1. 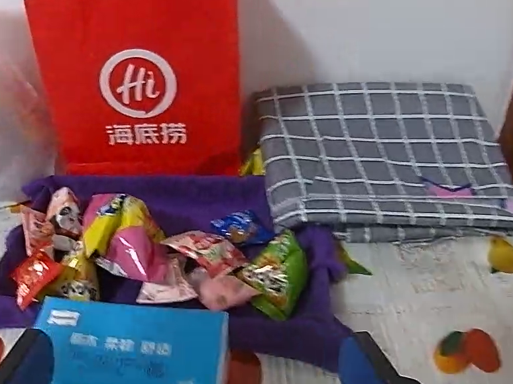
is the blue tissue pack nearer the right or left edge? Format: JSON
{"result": "left"}

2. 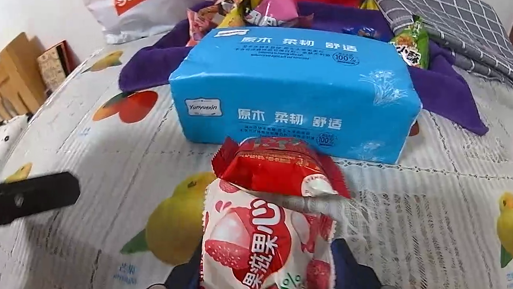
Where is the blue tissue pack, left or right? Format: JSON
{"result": "right"}

